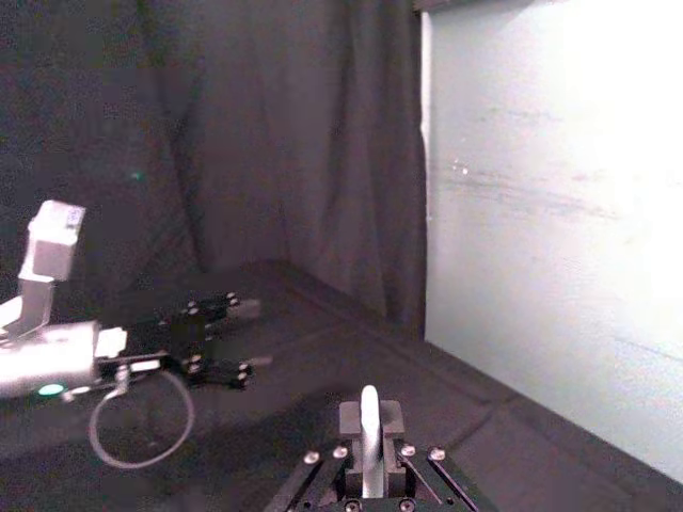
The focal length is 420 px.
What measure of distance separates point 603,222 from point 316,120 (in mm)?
536

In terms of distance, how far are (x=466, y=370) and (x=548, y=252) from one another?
0.332 meters

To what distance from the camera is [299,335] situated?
2.029 ft

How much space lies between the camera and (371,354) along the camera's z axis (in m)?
0.560

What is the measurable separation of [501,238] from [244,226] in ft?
1.669

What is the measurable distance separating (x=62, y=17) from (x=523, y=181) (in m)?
0.778

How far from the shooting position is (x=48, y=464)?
0.415 meters

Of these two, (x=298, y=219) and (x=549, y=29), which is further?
(x=298, y=219)

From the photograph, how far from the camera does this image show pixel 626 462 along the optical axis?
0.374 metres

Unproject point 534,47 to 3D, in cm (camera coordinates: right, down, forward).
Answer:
(30.7, -33.3, 66.2)

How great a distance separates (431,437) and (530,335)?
46.1cm

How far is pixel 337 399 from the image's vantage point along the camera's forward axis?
1.594ft

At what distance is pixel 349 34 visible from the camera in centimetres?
79.1

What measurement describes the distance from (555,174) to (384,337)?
0.392 metres

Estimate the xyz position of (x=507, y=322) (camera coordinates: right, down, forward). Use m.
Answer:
(0.331, 0.131, 0.832)

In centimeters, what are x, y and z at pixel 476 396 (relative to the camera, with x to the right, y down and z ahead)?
(15.2, 15.7, 47.0)

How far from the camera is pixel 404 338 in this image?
589mm

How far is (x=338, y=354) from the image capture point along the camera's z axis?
0.566 m

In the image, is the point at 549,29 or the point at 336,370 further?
the point at 549,29

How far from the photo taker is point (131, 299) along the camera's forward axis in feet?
2.532

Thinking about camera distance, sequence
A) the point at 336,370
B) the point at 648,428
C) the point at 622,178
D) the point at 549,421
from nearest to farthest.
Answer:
the point at 549,421 < the point at 336,370 < the point at 622,178 < the point at 648,428

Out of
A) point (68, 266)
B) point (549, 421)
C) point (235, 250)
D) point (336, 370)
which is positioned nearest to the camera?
point (68, 266)

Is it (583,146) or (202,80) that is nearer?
(583,146)
